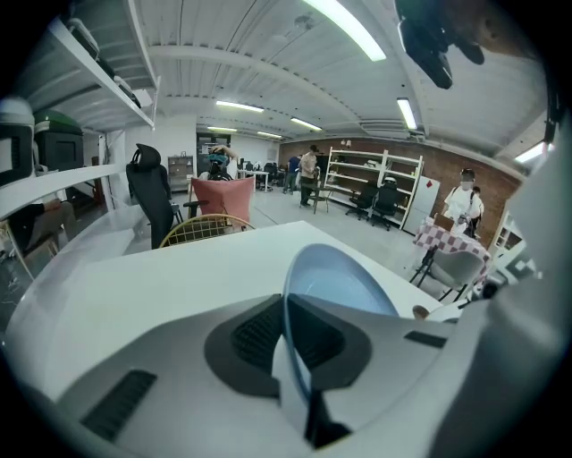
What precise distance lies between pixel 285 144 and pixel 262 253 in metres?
7.14

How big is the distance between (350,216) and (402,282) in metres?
3.61

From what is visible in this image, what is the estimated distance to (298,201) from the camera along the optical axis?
4.14 metres

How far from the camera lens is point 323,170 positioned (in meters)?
4.91

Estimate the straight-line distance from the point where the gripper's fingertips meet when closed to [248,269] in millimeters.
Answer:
213

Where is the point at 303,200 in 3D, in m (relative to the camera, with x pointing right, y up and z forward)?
(0.519, 0.812, 3.684)

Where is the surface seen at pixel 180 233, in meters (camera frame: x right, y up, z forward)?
(-0.468, -0.017, 0.524)

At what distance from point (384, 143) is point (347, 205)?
2.41m

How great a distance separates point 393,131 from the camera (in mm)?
2706

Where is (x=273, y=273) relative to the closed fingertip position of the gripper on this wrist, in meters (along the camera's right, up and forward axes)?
(-0.033, -0.045, 0.189)

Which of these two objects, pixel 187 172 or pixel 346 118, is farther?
pixel 187 172

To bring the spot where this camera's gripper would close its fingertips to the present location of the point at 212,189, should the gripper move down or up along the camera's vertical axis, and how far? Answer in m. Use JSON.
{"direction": "up", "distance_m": 0.426}

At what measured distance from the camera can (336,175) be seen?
4.43 metres

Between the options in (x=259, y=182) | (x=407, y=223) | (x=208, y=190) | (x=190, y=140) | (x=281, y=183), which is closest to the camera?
(x=208, y=190)

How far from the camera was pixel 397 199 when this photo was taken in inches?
112.84

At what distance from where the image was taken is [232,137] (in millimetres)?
5017

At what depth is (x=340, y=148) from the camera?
4271 mm

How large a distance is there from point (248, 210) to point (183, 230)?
3.392 ft

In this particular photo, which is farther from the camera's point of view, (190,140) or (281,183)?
(281,183)

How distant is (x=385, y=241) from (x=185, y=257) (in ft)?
10.33

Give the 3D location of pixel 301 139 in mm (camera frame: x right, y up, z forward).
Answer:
(750, 3999, 5334)

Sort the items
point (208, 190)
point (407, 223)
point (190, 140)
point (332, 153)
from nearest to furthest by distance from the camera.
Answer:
point (208, 190) < point (407, 223) < point (190, 140) < point (332, 153)

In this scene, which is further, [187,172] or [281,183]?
[281,183]

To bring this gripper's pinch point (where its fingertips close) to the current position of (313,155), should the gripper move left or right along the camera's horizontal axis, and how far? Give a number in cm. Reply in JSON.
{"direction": "right", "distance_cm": 71.5}

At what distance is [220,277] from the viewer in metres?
0.26

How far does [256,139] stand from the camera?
17.733ft

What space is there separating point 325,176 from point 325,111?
2.27 meters
